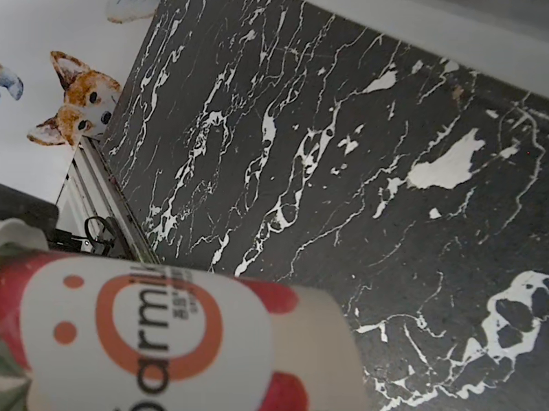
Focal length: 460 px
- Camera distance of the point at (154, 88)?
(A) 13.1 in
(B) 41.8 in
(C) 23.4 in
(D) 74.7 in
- (C)
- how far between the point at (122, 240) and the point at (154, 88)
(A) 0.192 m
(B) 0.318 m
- (A)
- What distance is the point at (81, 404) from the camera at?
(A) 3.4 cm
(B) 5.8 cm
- (B)
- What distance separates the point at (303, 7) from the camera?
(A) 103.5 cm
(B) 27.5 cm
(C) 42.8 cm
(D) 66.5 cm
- (C)
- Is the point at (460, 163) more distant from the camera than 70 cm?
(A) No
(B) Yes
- (A)
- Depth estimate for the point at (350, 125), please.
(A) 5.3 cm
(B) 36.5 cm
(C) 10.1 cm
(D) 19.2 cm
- (B)
